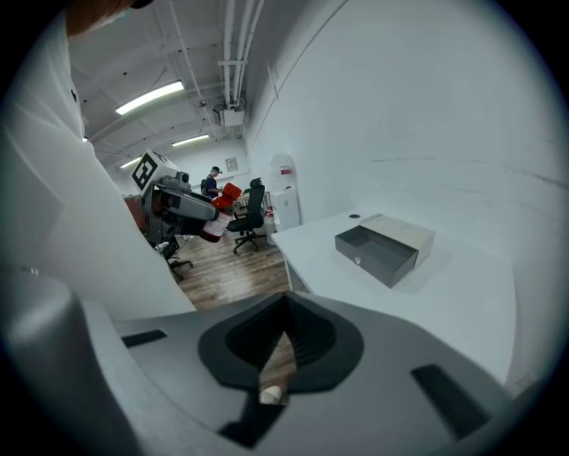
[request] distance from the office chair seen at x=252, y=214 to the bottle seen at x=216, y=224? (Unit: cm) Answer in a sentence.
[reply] The distance of the office chair seen at x=252, y=214 from the bottle seen at x=216, y=224 is about 167 centimetres.
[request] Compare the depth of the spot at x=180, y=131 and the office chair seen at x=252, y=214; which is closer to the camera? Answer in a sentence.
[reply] Of the spot at x=180, y=131 and the office chair seen at x=252, y=214, the camera is closer to the office chair seen at x=252, y=214.
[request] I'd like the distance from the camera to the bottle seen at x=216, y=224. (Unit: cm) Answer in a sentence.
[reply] The distance between the lens and the bottle seen at x=216, y=224 is 20 centimetres.
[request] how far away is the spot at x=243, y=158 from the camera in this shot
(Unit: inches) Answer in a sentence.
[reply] The camera sees the spot at x=243, y=158 at a depth of 151 inches.
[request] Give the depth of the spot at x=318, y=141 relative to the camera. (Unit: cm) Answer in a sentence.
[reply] Along the camera's viewing axis, the spot at x=318, y=141 is 86 centimetres out.
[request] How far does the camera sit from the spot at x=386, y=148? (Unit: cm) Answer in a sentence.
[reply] In this image, the depth of the spot at x=386, y=148 is roughly 46 centimetres.
